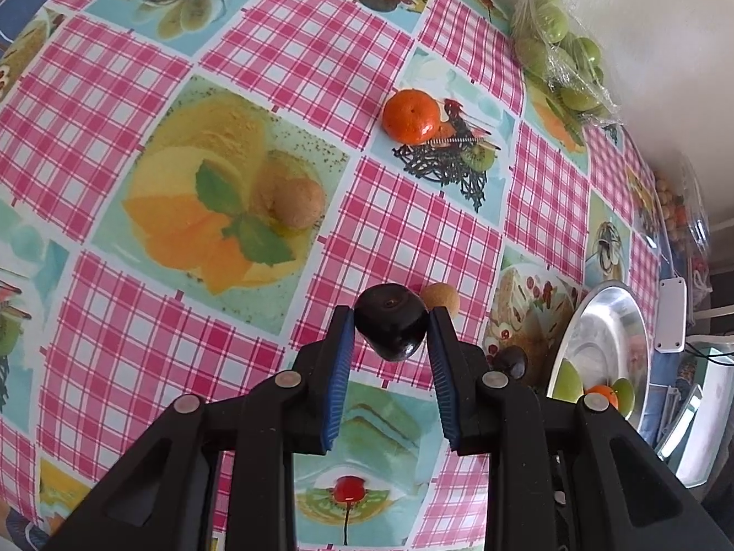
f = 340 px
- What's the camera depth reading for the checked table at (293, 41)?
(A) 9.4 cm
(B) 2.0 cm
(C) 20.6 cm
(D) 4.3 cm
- C
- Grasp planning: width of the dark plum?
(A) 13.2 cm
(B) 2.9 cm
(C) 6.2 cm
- B
